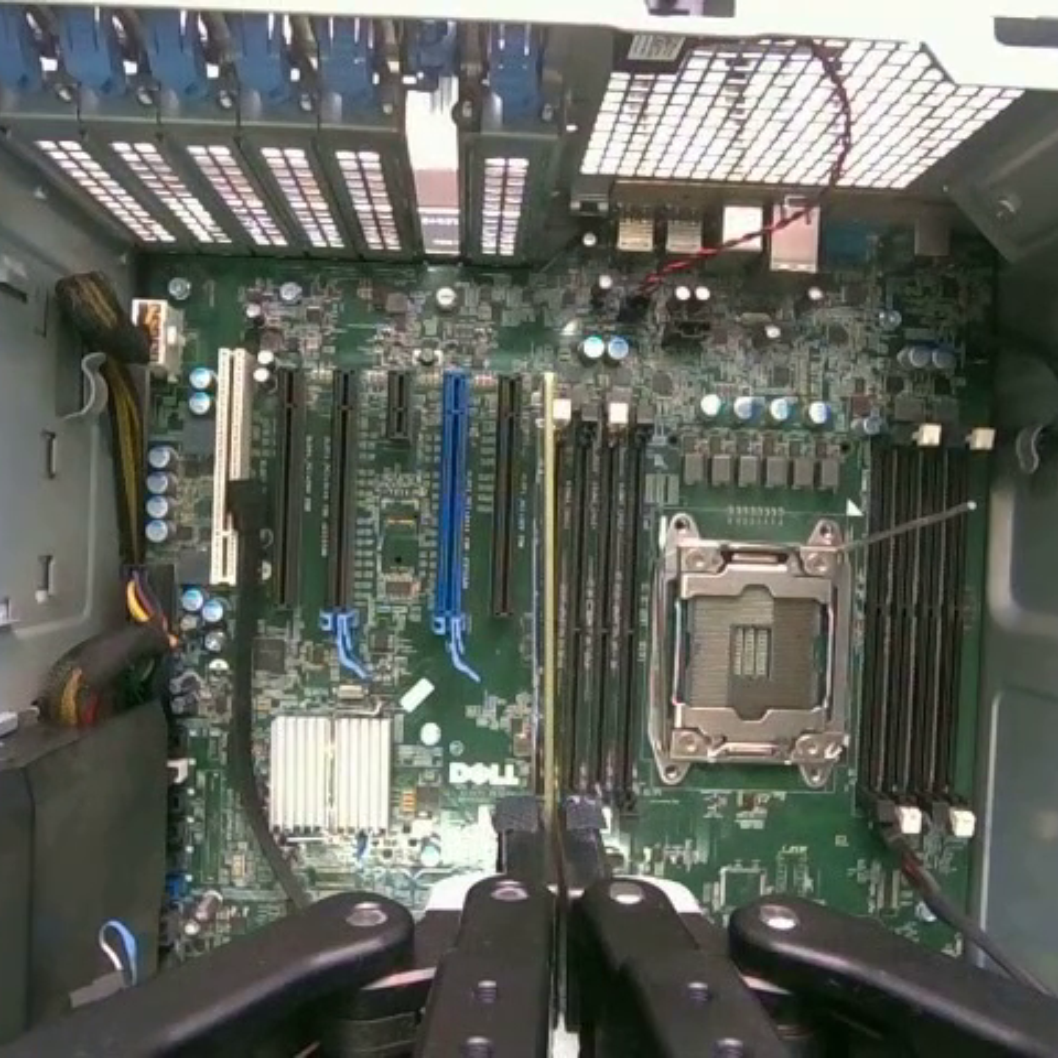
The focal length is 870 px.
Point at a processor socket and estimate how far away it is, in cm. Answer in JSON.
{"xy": [748, 666], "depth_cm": 33.1}
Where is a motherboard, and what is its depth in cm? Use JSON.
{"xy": [571, 490], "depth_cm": 32.9}
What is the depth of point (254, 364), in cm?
32.3
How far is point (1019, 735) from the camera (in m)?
0.314
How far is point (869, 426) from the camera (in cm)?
32.8
